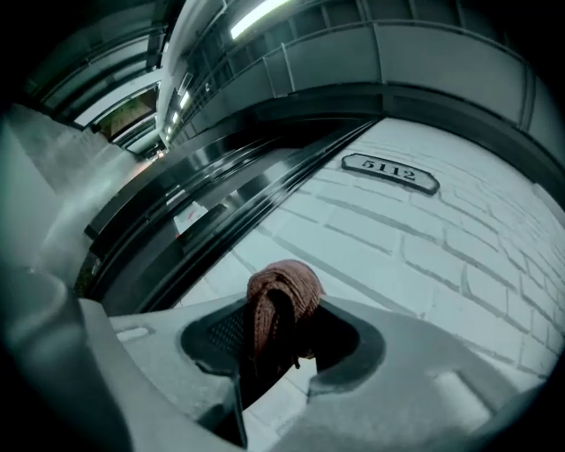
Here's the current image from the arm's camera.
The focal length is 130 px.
What distance is there between the number plate seen at (390, 172) and the bunched cloth seen at (283, 297)?
377 mm
Let me know the depth of the number plate seen at (390, 172).
270 mm
Which one's further back, the bunched cloth seen at (283, 297) or point (242, 120)?
point (242, 120)
Give me the range from the camera to point (395, 186).
243 mm
how much further back is point (253, 154) compared to point (262, 232)
875 mm
Who's farther from the camera here, point (241, 171) or point (272, 244)?
point (241, 171)
